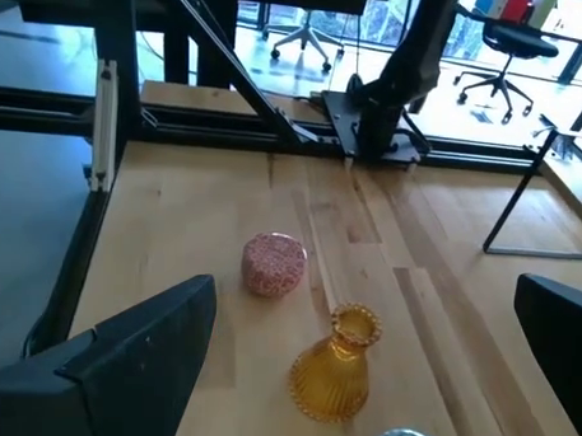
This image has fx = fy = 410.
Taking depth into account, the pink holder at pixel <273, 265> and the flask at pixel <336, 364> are 119 millimeters apart.
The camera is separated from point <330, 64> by 3087 millimeters.
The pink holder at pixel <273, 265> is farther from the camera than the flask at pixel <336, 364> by 81 millimeters.
